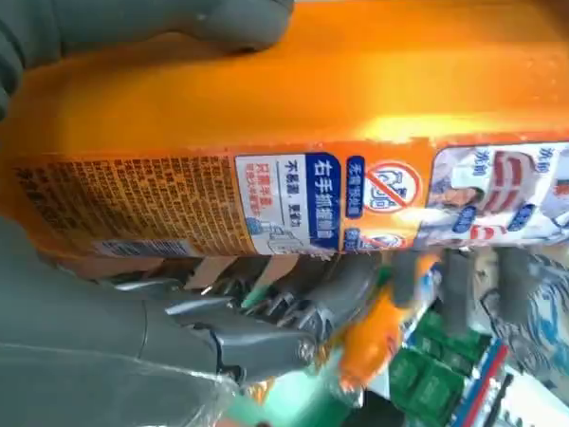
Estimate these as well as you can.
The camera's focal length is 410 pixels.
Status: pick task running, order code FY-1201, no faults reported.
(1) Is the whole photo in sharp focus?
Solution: No, the picture is soft overall, and the items in the background are especially blurry.
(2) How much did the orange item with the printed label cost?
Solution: Can't tell from the photo.
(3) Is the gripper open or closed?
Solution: Partly closed, around the orange item.
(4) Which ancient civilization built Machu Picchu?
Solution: Machu Picchu was built by the Inca civilization in the 15th century.
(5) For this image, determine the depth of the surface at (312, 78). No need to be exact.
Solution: 103 mm.
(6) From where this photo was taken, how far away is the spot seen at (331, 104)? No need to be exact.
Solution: 102 mm.
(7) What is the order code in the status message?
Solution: FY-1201
